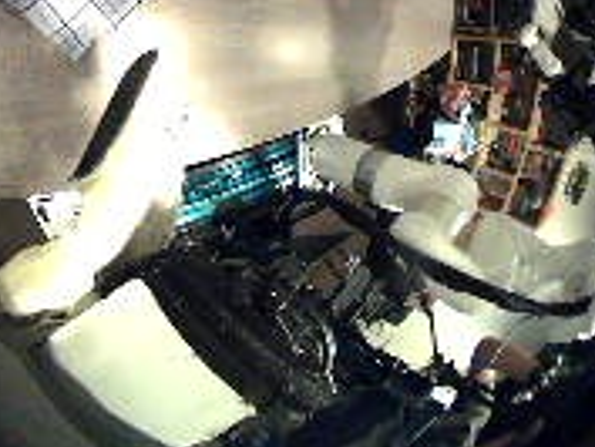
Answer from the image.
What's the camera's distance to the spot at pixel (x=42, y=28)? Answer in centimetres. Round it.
10 centimetres

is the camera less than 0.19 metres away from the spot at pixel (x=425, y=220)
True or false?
False

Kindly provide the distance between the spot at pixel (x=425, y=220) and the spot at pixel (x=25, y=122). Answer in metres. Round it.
0.48 metres

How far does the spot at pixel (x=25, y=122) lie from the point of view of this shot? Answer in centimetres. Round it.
14 centimetres

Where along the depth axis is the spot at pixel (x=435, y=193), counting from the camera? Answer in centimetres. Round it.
37 centimetres

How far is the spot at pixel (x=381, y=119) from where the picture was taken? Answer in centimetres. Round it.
203 centimetres

